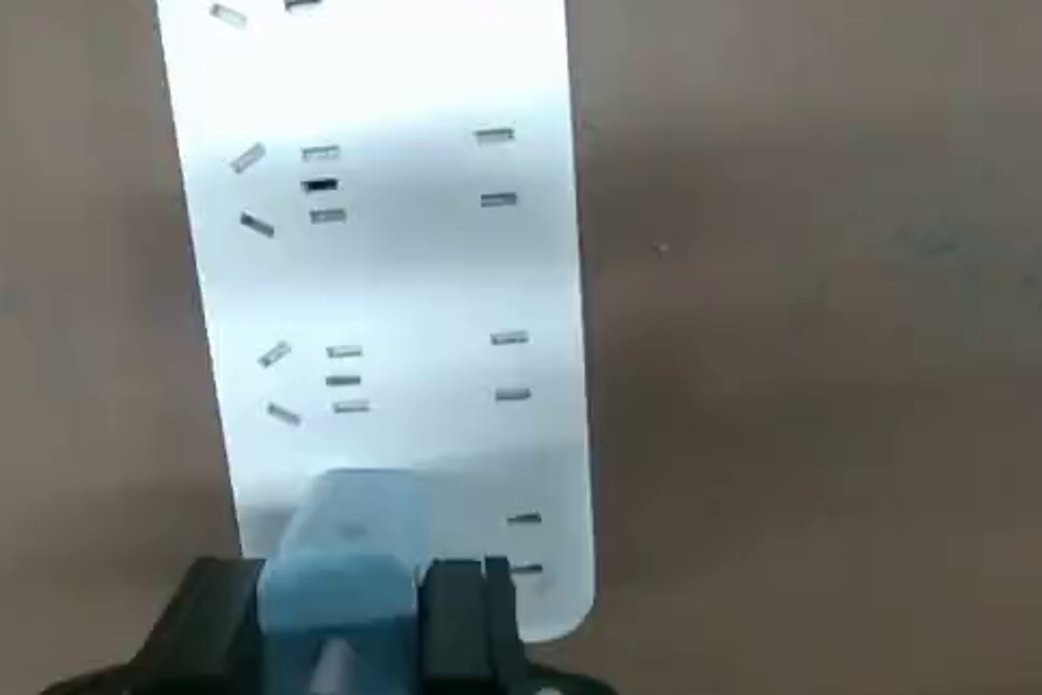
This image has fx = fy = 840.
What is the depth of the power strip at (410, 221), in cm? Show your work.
Physical span ≈ 8.1 cm
Edge pixels: (190, 235), (577, 211)
Span in the image = sqrt((577 - 190)^2 + (235 - 211)^2) = 388 px
Distance = focal length * physical span / span in the image = 840 * 8.1 / 388 = 17.5 cm
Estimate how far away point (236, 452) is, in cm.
18.6
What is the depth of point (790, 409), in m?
0.20
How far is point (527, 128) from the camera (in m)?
0.17
